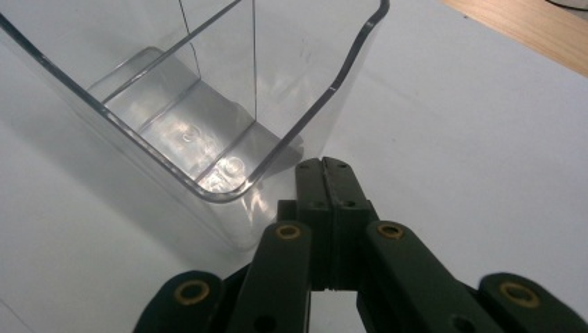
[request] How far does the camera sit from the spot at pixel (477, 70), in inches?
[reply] 7.7 inches
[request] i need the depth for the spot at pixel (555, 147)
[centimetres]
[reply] 17.9 centimetres
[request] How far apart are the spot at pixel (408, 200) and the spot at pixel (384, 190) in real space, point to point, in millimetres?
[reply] 13 millimetres
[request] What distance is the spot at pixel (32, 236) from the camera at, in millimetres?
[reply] 133 millimetres
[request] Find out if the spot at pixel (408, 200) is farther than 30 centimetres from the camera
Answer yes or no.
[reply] no
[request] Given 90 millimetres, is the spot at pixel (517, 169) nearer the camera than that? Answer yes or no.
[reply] no
